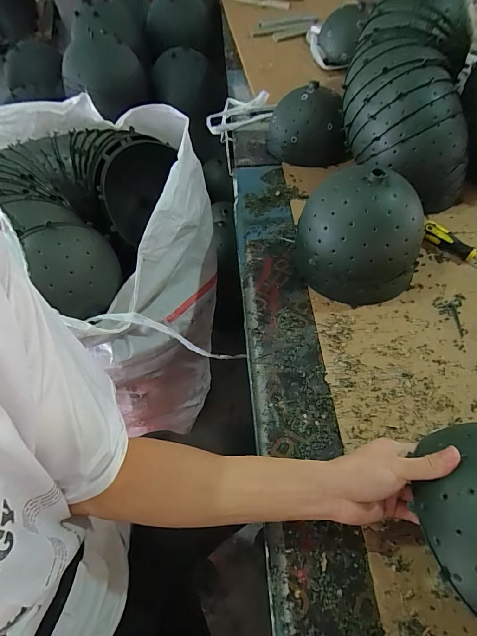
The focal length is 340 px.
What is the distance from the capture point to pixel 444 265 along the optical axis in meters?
0.628

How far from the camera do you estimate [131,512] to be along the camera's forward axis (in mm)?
341

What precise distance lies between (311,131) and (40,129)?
56.9cm

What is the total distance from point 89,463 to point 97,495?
0.176 feet

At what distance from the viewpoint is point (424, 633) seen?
1.024 feet

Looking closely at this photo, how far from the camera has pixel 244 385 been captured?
1.307 metres

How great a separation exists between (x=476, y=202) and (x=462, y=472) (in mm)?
665

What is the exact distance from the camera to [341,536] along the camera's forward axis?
0.374m

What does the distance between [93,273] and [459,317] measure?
1.994ft

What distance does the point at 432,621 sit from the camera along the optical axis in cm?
31.8

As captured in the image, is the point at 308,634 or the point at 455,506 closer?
the point at 455,506

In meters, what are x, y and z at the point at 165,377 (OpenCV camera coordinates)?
(-0.178, 0.157, 0.867)

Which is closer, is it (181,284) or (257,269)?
(257,269)

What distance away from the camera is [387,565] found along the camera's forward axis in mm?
351

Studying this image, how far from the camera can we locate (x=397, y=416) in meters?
0.456

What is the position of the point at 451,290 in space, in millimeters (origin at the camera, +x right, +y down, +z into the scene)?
(381, -46, 588)

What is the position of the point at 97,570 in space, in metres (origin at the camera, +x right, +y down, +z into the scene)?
(-0.165, 0.303, 0.396)

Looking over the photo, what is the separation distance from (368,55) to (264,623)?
1337mm

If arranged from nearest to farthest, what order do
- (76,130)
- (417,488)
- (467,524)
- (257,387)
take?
(467,524), (417,488), (257,387), (76,130)

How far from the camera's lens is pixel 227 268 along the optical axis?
1.194 m

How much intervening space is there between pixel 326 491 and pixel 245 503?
0.080 meters

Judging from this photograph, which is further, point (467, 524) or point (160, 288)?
point (160, 288)

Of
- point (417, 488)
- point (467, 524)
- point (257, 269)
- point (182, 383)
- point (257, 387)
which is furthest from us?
point (182, 383)
